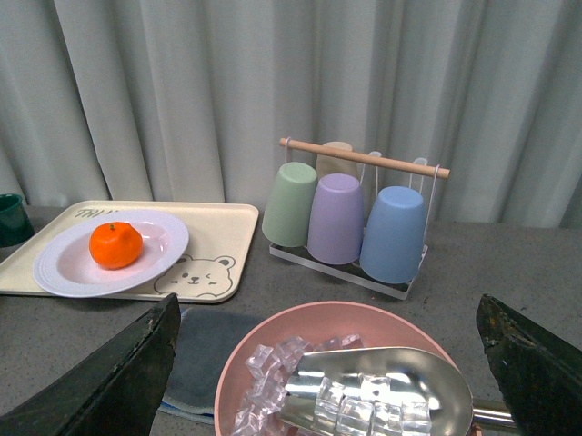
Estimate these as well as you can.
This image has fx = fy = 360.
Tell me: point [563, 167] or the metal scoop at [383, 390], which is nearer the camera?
The metal scoop at [383, 390]
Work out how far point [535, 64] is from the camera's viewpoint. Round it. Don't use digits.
Twenty-two inches
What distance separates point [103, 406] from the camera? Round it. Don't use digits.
Three inches
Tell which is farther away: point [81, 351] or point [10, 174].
Point [10, 174]
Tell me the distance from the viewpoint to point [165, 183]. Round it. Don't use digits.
Twenty-eight inches
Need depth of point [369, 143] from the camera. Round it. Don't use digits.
Twenty-five inches
